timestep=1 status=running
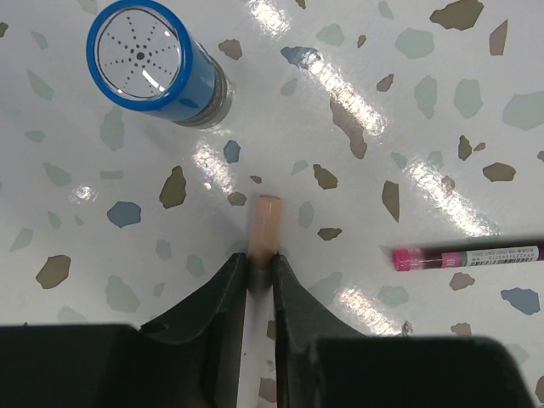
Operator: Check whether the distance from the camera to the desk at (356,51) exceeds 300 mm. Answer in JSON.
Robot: {"value": false}
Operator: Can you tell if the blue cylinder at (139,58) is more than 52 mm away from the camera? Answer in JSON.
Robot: {"value": true}
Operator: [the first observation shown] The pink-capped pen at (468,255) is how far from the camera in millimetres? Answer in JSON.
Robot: {"value_mm": 140}
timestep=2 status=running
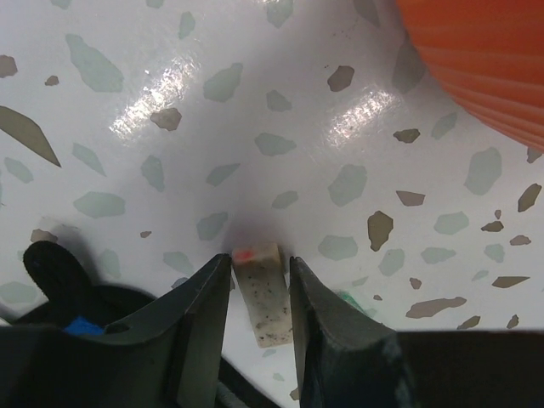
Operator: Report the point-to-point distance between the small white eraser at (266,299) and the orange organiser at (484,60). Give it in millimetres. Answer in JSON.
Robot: {"value_mm": 118}
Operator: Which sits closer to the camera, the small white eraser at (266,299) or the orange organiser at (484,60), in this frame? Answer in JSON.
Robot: {"value": "orange organiser"}
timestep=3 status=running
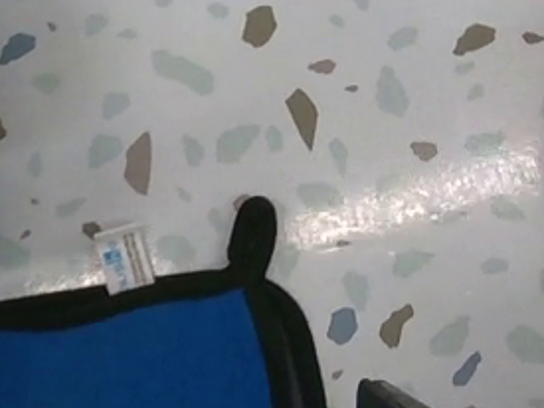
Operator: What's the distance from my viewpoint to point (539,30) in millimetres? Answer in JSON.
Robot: {"value_mm": 347}
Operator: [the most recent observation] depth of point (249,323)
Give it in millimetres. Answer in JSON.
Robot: {"value_mm": 319}
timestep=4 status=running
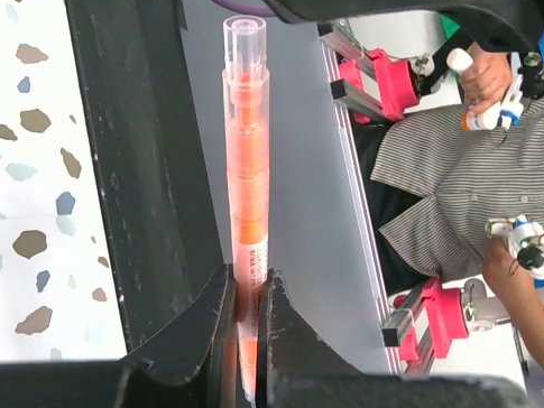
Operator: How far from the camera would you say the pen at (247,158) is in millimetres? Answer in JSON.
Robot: {"value_mm": 97}
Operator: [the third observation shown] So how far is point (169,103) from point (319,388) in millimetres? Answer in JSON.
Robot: {"value_mm": 139}
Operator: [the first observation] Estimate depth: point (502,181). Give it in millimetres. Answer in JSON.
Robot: {"value_mm": 144}
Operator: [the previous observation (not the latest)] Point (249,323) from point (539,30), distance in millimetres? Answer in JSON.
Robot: {"value_mm": 174}
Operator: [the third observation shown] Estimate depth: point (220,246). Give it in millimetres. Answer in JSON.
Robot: {"value_mm": 334}
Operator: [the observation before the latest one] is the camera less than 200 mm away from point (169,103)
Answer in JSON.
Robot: {"value": false}
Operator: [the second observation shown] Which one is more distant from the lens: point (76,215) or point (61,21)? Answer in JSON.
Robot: {"value": "point (76,215)"}
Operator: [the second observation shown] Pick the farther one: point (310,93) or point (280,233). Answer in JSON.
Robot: {"value": "point (280,233)"}
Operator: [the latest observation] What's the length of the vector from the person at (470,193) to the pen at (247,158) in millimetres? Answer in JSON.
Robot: {"value_mm": 1056}
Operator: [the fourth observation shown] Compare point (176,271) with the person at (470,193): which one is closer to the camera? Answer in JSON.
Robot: {"value": "point (176,271)"}
